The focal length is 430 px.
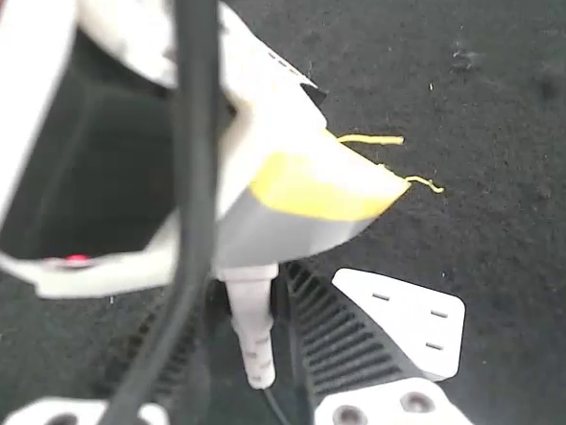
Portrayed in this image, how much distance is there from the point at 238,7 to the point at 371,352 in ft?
0.751

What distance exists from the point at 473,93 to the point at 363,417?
21.3 centimetres

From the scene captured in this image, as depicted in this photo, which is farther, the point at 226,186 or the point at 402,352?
the point at 402,352

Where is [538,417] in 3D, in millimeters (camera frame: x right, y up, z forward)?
(96, -77, 165)

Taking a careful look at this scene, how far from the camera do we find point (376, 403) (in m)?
0.076

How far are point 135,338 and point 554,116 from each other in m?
0.243

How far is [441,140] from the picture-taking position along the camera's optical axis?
223mm

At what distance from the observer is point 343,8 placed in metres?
0.265

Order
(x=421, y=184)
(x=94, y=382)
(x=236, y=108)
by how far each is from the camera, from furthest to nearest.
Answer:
(x=421, y=184) > (x=94, y=382) > (x=236, y=108)

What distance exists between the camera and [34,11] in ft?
0.138

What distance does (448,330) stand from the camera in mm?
156

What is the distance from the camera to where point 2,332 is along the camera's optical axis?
162mm

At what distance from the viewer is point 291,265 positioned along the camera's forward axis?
0.395 feet

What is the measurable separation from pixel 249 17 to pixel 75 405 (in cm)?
23.1

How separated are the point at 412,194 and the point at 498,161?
0.052 metres

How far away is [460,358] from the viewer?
0.566 feet

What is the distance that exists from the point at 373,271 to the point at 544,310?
7.3 centimetres

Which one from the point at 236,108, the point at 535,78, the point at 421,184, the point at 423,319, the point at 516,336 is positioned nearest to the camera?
the point at 236,108

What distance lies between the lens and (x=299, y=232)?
0.072 meters

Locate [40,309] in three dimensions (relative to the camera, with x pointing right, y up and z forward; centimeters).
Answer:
(-9.2, -3.7, 16.7)

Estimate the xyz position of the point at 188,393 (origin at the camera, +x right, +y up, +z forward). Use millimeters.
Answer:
(-18, -35, 84)

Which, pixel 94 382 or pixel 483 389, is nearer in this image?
pixel 94 382

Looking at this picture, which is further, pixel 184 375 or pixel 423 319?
pixel 423 319
